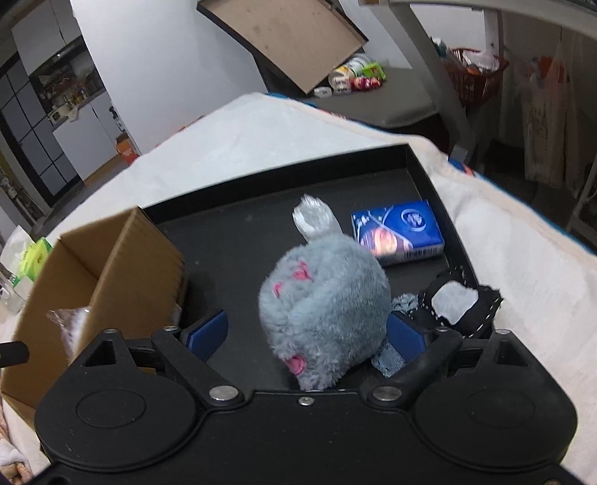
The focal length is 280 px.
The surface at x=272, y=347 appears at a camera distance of 148 millimetres.
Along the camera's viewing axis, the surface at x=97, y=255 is 241 millimetres out.
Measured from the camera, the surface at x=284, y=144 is 416 millimetres away.
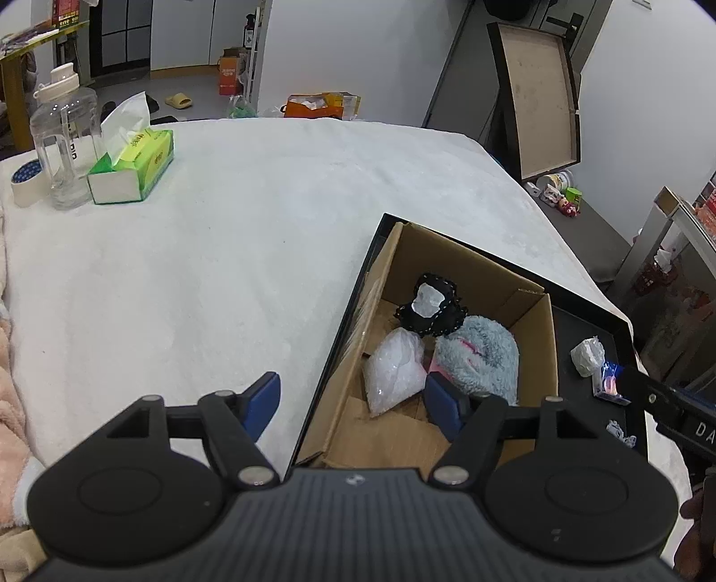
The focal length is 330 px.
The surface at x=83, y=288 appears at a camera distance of 276 millimetres.
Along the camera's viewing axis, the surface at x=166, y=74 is 1810 millimetres out.
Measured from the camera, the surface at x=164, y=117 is 1079 millimetres away.
